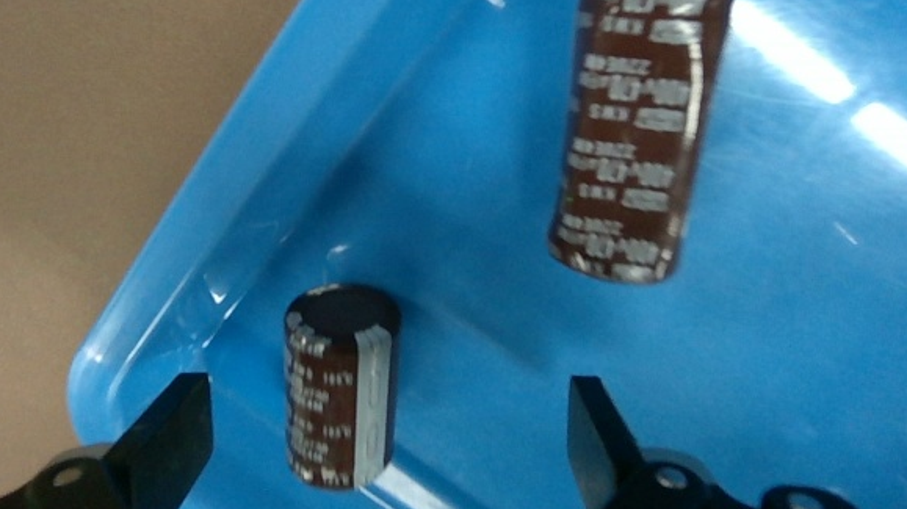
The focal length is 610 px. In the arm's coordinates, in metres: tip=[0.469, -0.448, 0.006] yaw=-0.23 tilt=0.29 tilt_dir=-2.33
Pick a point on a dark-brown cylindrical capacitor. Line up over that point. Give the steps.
Dark-brown cylindrical capacitor: pixel (650, 35)
Spot straight below the gripper: (389, 408)
Gap right in the image ≈ 0.055 m
Gap up in the image ≈ 0.100 m
Image right, in the arm's axes = (cos(yaw), sin(yaw)) = (cos(-0.23), sin(-0.23)) = (0.974, -0.228)
Image up, in the arm's axes = (-sin(yaw), cos(yaw)) = (0.228, 0.974)
Move = gap right × image right + gap up × image up = 0.055 × (0.974, -0.228) + 0.100 × (0.228, 0.974) = (0.076, 0.085) m
Target = tip + move = (0.469, -0.448) + (0.076, 0.085) = (0.545, -0.363) m
Distance to move = √(0.076² + 0.085²) = 0.114 m
Lined up to begin with (within 0.02 m)? 0.114 ≥ 0.02, so no
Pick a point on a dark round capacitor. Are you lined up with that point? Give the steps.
Dark round capacitor: pixel (340, 328)
Spot straight below the gripper: (389, 408)
Gap right in the image ≈ -0.009 m
Gap up in the image ≈ 0.031 m
Image right, in the arm's axes = (cos(yaw), sin(yaw)) = (cos(-0.23), sin(-0.23)) = (0.974, -0.228)
Image up, in the arm's axes = (-sin(yaw), cos(yaw)) = (0.228, 0.974)
Move = gap right × image right + gap up × image up = -0.009 × (0.974, -0.228) + 0.031 × (0.228, 0.974) = (-0.002, 0.032) m
Target = tip + move = (0.469, -0.448) + (-0.002, 0.032) = (0.467, -0.416) m
Distance to move = √((-0.002)² + 0.032²) = 0.032 m
Lined up (within 0.02 m)? 0.032 ≥ 0.02, so no
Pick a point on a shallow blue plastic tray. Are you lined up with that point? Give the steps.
Shallow blue plastic tray: pixel (386, 155)
Spot straight below the gripper: (389, 408)
Gap right in the image ≈ 0.000 m
Gap up in the image ≈ 0.068 m
Image right, in the arm's axes = (cos(yaw), sin(yaw)) = (cos(-0.23), sin(-0.23)) = (0.974, -0.228)
Image up, in the arm's axes = (-sin(yaw), cos(yaw)) = (0.228, 0.974)
Move = gap right × image right + gap up × image up = 0.000 × (0.974, -0.228) + 0.068 × (0.228, 0.974) = (0.016, 0.066) m
Target = tip + move = (0.469, -0.448) + (0.016, 0.066) = (0.485, -0.382) m
Distance to move = √(0.016² + 0.066²) = 0.068 m
Lined up (within 0.02 m)? 0.068 ≥ 0.02, so no
